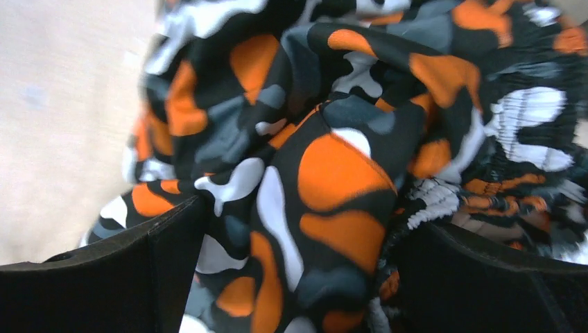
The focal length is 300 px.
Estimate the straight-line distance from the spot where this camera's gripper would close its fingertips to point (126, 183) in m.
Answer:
0.150

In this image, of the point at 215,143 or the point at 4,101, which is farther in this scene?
the point at 4,101

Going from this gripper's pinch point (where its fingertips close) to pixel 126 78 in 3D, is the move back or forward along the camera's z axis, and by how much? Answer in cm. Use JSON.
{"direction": "forward", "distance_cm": 5.6}

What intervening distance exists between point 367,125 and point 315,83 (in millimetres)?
34

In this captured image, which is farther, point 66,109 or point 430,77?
point 66,109

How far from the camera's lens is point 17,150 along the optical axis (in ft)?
0.757

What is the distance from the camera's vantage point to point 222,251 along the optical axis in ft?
0.436

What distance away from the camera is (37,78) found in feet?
0.702

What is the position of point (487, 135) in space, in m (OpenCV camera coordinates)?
(0.070, -0.013, 0.112)

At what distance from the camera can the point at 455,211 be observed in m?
0.108

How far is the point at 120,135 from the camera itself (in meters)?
0.217

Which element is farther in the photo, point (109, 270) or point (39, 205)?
point (39, 205)

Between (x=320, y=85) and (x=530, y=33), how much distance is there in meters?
0.083

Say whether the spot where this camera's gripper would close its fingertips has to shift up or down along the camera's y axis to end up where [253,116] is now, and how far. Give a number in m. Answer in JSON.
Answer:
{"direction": "up", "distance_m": 0.037}

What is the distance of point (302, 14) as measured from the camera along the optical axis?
0.121 meters

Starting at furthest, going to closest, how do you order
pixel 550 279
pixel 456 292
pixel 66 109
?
pixel 66 109 > pixel 456 292 > pixel 550 279

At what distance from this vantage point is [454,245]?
85 millimetres

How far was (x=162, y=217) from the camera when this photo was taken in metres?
0.110

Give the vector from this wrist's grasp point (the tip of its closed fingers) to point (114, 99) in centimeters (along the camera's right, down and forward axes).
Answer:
(-12.9, -6.6, 6.1)

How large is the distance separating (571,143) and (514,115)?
0.074 feet

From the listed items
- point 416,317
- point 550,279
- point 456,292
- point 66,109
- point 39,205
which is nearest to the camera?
point 550,279

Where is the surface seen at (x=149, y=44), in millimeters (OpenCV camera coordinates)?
(-100, -84, 197)

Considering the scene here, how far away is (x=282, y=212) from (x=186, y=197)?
5.1cm

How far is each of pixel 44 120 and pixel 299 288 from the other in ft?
0.779

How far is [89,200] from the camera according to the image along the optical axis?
234mm

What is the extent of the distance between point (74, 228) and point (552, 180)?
31.3 cm

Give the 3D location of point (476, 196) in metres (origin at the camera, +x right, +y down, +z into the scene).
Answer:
(0.067, 0.010, 0.114)
